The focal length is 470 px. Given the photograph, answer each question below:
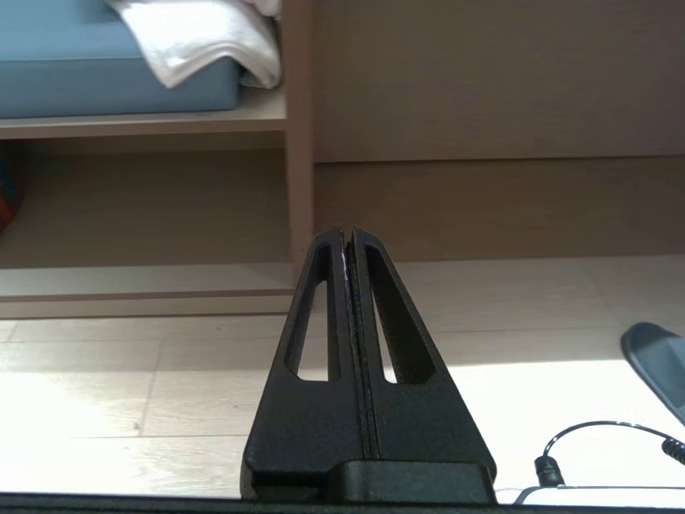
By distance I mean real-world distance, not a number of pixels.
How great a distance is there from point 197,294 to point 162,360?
0.450ft

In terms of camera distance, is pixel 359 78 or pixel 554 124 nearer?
pixel 359 78

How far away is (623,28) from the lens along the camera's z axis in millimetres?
1114

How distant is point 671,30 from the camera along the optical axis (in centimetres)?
112.7

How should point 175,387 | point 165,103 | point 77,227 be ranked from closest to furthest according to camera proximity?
point 165,103
point 175,387
point 77,227

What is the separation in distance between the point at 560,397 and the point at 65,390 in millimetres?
867

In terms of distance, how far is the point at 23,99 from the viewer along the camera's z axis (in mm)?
607

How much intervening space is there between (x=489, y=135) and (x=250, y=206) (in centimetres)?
67.5

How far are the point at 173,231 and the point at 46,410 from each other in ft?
1.364

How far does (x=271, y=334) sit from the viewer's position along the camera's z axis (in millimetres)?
888

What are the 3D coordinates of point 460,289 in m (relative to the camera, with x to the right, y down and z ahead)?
(0.245, 0.067, 0.996)

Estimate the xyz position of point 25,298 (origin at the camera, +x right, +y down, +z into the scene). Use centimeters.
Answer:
(-60.8, 8.0, 84.2)

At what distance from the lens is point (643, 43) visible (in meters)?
1.142

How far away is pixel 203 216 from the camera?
101.3cm

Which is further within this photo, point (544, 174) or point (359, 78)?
point (544, 174)

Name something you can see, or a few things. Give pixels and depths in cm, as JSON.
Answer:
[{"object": "pale floor", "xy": [61, 385], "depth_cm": 79.0}]

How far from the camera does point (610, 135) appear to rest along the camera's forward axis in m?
1.304

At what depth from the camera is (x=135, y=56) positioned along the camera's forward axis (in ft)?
1.941
